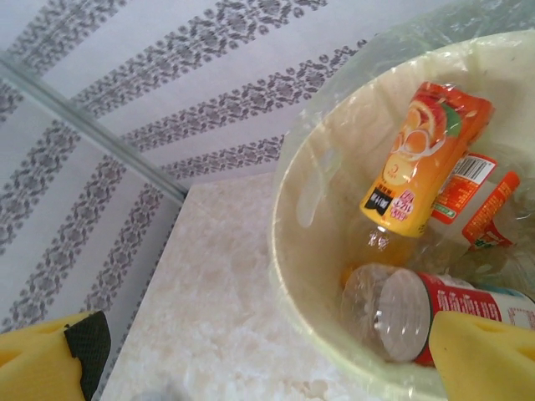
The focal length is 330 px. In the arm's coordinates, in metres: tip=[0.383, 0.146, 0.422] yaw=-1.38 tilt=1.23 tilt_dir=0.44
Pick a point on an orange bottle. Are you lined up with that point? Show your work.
Orange bottle: pixel (446, 119)
Spot straight below the gripper: (391, 391)
Offset right in the picture ≈ 0.084 m
Offset up in the picture ≈ 0.180 m
Picture right, in the arm's axes = (cos(yaw), sin(yaw)) = (cos(-1.38), sin(-1.38)) = (0.190, -0.982)
Picture up, in the arm's axes = (-sin(yaw), cos(yaw)) = (0.982, 0.190)
Move = offset right × picture right + offset up × picture up = 0.084 × (0.190, -0.982) + 0.180 × (0.982, 0.190) = (0.193, -0.048) m
Goal = tip + move = (0.383, 0.146) + (0.193, -0.048) = (0.576, 0.098) m
Distance to move = √(0.193² + (-0.048)²) = 0.199 m
Lined up (within 0.02 m)? 0.199 ≥ 0.02, so no
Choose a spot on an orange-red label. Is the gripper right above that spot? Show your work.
Orange-red label: pixel (474, 229)
Spot straight below the gripper: (391, 391)
Offset right in the picture ≈ 0.074 m
Offset up in the picture ≈ 0.147 m
Picture right, in the arm's axes = (cos(yaw), sin(yaw)) = (cos(-1.38), sin(-1.38)) = (0.190, -0.982)
Picture up, in the arm's axes = (-sin(yaw), cos(yaw)) = (0.982, 0.190)
Move = offset right × picture right + offset up × picture up = 0.074 × (0.190, -0.982) + 0.147 × (0.982, 0.190) = (0.158, -0.045) m
Goal = tip + move = (0.383, 0.146) + (0.158, -0.045) = (0.541, 0.101) m
Distance to move = √(0.158² + (-0.045)²) = 0.164 m
Lined up (within 0.02 m)? 0.164 ≥ 0.02, so no
